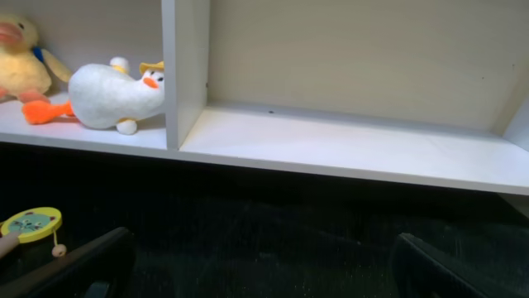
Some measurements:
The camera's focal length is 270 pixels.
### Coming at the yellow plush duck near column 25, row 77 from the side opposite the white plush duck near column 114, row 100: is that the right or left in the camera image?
left

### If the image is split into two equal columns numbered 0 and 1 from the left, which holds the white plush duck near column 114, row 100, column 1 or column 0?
column 0

